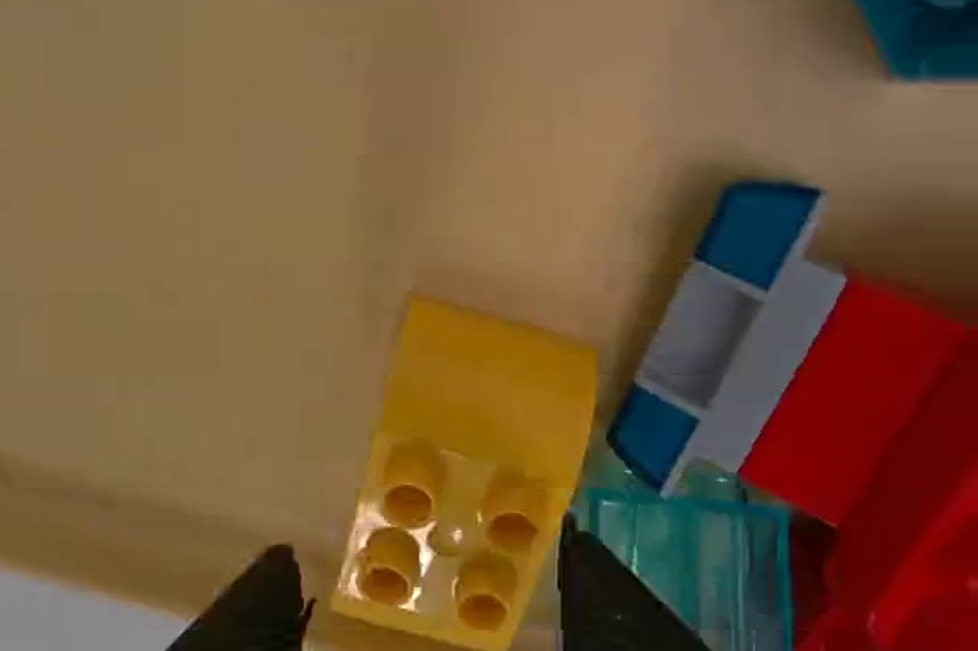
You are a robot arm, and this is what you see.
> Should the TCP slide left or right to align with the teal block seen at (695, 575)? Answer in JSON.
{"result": "right"}
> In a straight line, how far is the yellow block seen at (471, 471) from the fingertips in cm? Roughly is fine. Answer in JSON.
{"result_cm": 2}
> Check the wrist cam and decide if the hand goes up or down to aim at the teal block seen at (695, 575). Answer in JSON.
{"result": "down"}
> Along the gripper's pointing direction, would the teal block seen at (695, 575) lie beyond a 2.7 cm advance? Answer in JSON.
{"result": false}
